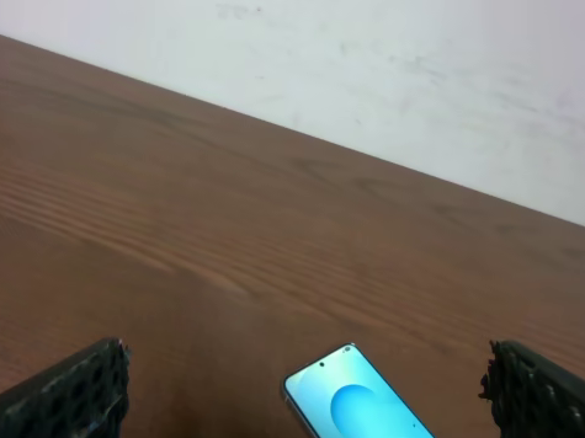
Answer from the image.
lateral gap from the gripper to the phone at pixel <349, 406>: right by 1.1 inches
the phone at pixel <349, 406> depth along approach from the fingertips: 4.3 inches
